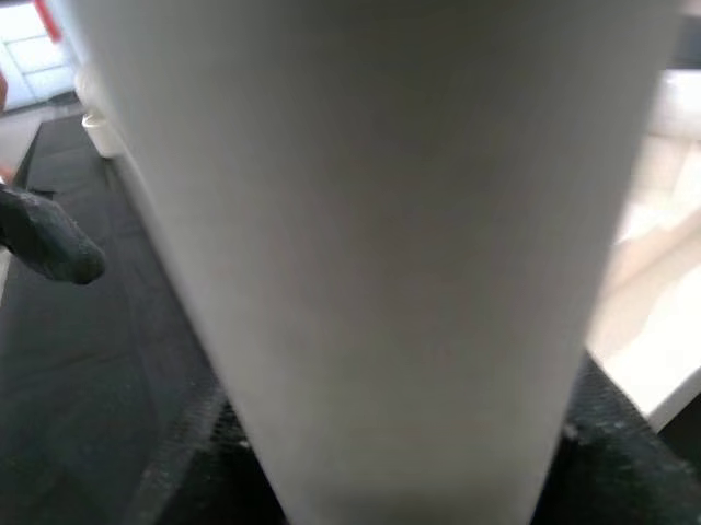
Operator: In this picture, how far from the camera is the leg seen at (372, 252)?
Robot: I'd say 45 mm.
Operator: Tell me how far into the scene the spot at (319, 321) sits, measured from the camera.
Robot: Around 51 mm.
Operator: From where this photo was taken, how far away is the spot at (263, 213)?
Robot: Its depth is about 46 mm.
